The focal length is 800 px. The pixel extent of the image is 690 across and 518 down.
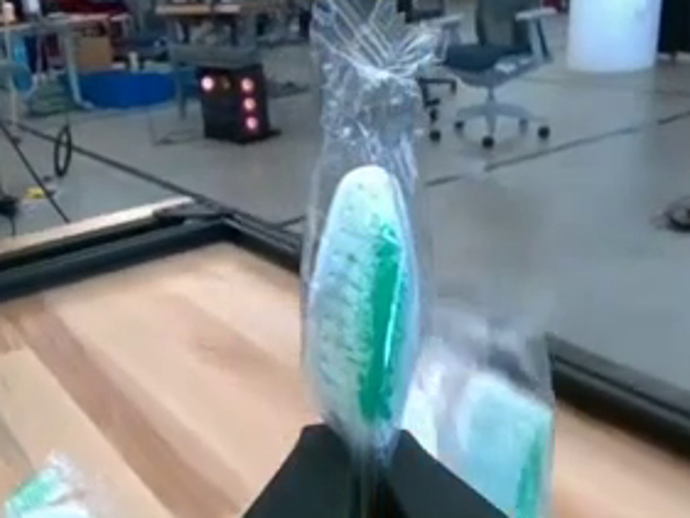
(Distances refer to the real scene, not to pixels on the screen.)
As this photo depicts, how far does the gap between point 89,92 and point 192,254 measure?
5602 millimetres

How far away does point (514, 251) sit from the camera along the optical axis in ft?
10.256

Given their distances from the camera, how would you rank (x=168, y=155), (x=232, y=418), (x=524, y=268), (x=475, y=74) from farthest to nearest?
(x=168, y=155), (x=475, y=74), (x=524, y=268), (x=232, y=418)

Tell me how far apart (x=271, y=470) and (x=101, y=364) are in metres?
0.182

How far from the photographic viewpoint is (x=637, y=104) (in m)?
5.303

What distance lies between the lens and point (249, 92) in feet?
16.558

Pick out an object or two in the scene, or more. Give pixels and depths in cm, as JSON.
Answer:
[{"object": "wrapped green toothbrush", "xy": [359, 322], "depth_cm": 9.6}]

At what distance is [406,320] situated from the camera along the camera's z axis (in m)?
0.098

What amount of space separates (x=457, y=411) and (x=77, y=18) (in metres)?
6.097

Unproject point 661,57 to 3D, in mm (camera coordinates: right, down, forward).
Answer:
(2364, -1501, 6335)

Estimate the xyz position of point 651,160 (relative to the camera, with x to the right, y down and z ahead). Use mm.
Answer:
(1516, -480, 4152)

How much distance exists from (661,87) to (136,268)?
5633 millimetres

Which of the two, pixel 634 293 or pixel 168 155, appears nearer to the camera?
pixel 634 293

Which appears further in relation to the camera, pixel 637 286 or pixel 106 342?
pixel 637 286

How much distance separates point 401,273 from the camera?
9.7 centimetres

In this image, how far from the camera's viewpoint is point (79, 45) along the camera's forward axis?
585.3cm

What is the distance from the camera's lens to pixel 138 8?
5696 millimetres

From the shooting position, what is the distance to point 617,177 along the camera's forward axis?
154.58 inches
